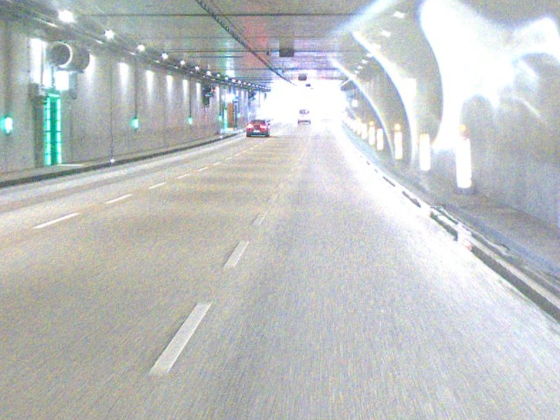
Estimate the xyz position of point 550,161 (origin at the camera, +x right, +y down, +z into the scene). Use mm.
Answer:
(4028, -683, 18217)

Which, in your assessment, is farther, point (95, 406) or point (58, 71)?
point (58, 71)

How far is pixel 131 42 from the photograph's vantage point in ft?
187

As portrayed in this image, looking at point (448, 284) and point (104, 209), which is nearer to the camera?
point (448, 284)

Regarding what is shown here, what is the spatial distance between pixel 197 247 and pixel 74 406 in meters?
9.07

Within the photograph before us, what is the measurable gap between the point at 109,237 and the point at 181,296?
5.99 meters

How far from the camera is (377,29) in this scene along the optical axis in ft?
156

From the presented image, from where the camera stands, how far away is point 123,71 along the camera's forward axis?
186 feet

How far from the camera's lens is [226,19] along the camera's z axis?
43620 millimetres

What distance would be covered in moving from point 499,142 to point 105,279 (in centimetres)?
1287

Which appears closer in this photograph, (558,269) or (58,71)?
(558,269)

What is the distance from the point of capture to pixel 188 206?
953 inches

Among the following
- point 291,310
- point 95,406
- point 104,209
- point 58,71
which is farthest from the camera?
point 58,71

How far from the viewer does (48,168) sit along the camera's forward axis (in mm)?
37424

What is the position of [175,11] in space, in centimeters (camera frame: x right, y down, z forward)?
(-347, -628, 4110)

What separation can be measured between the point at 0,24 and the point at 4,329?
26985mm

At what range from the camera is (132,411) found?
6897mm

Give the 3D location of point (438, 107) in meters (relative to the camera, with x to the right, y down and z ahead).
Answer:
(4.68, -2.88, 36.23)

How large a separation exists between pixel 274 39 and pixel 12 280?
42.5 metres

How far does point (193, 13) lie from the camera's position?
4140cm

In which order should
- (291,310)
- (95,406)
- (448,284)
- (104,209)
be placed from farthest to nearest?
(104,209), (448,284), (291,310), (95,406)

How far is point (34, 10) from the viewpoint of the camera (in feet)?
124

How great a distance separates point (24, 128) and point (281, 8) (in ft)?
28.7
